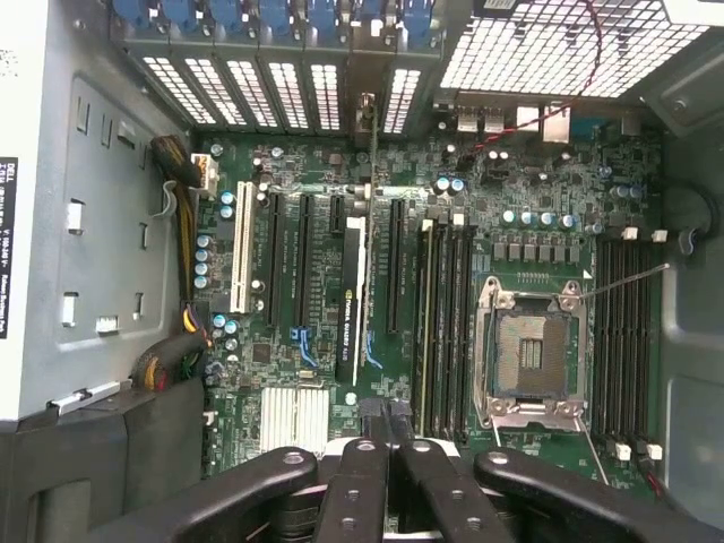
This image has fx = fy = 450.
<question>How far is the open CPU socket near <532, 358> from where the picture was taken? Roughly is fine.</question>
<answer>30 centimetres</answer>
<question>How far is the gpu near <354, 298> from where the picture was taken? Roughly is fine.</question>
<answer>23 centimetres</answer>
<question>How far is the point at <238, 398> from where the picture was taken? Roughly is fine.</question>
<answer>29 centimetres</answer>
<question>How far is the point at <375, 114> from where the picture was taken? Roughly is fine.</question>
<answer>24 centimetres</answer>
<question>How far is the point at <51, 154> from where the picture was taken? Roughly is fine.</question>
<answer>17 centimetres</answer>
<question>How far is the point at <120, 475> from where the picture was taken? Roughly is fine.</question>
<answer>18 centimetres</answer>
